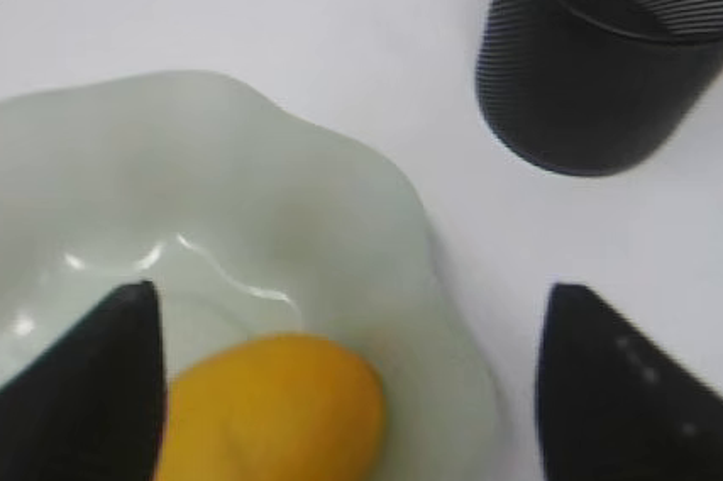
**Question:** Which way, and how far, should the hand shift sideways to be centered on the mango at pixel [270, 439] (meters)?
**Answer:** left by 0.018 meters

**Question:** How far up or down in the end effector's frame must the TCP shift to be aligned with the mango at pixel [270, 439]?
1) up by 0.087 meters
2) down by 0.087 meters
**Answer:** 2

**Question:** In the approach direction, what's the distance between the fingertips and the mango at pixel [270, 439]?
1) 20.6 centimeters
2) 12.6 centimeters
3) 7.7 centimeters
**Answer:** 3

